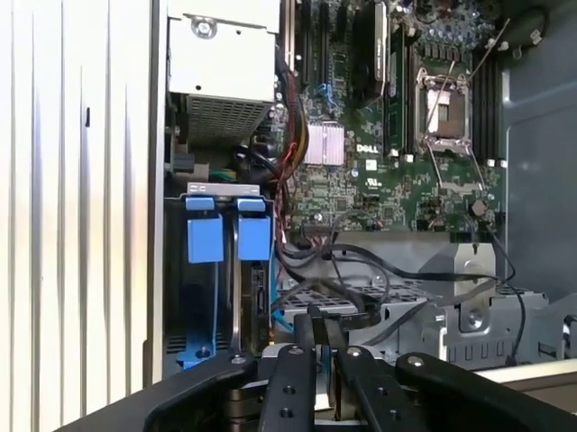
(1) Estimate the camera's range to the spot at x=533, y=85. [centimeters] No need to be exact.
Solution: 42 cm
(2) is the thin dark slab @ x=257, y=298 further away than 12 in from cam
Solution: Nope
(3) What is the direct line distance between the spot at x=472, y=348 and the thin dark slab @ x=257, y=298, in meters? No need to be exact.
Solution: 0.23 m
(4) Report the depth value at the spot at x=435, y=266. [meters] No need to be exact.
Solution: 0.35 m
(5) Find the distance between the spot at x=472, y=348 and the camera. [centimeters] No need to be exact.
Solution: 34 cm
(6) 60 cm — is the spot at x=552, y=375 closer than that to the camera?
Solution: Yep
